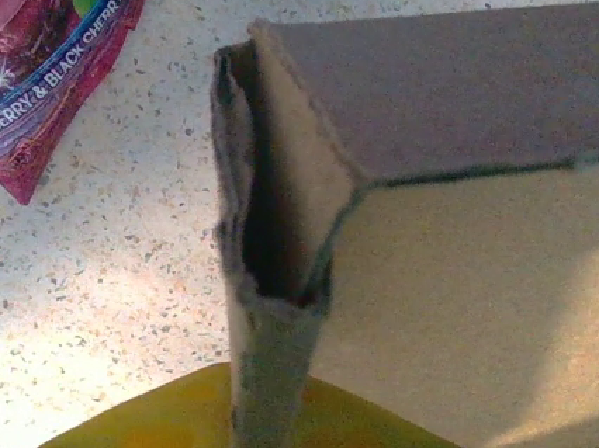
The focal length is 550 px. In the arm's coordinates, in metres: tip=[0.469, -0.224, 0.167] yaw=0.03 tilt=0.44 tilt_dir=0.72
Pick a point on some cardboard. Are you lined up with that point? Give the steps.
Cardboard: at (525, 320)
Going straight down, the gripper lands at: (130, 212)
Error right in the image ≈ 0.065 m
Error up in the image ≈ 0.002 m
Image right, in the arm's axes = (cos(yaw), sin(yaw)) = (cos(0.03), sin(0.03)) = (1.000, 0.030)
Image up, in the arm's axes = (-sin(yaw), cos(yaw)) = (-0.030, 1.000)
Move = error right × image right + error up × image up = 0.065 × (1.000, 0.030) + 0.002 × (-0.030, 1.000) = (0.065, 0.004) m
New position = tip + move = (0.469, -0.224) + (0.065, 0.004) = (0.534, -0.220) m
Length of the move = √(0.065² + 0.004²) = 0.065 m
Lined up (within 0.02 m)? 0.065 ≥ 0.02, so no
